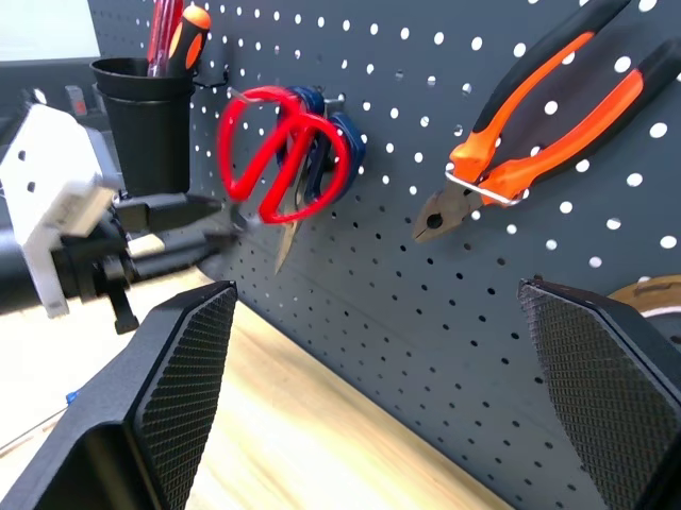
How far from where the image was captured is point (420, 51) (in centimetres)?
24.1

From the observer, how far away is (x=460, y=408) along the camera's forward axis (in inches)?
13.29

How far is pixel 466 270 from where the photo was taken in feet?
0.92

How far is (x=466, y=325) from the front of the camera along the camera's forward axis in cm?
30.1

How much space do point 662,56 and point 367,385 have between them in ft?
1.09

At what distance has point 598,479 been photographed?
7.6cm

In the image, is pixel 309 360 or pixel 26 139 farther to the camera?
pixel 309 360

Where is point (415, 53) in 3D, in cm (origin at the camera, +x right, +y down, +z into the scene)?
(4.7, -11.8, 24.4)

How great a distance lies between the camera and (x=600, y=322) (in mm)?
75

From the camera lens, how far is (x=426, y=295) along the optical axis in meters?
0.32

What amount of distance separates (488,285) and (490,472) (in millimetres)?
174

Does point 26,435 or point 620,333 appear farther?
point 26,435

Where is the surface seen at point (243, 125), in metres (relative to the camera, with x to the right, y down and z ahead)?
(-0.085, -0.119, 0.387)

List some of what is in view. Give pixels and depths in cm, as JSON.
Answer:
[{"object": "blue-handled scissors", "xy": [355, 152], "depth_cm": 28.0}]

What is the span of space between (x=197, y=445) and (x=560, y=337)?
0.08m

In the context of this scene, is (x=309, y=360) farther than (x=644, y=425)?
Yes

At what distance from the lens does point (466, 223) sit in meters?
0.27

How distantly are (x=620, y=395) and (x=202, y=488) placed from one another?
34.6 cm
